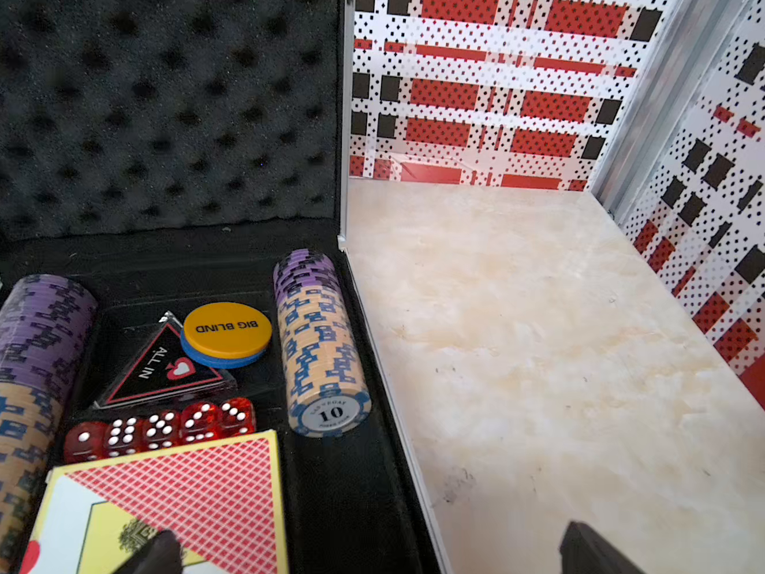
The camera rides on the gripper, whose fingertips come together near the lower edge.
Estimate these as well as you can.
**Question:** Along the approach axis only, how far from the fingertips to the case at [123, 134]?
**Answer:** about 6.4 in

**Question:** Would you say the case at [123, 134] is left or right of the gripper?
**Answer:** left

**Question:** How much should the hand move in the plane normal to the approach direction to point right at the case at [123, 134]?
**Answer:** 4.9 in to the left; 3.4 in up

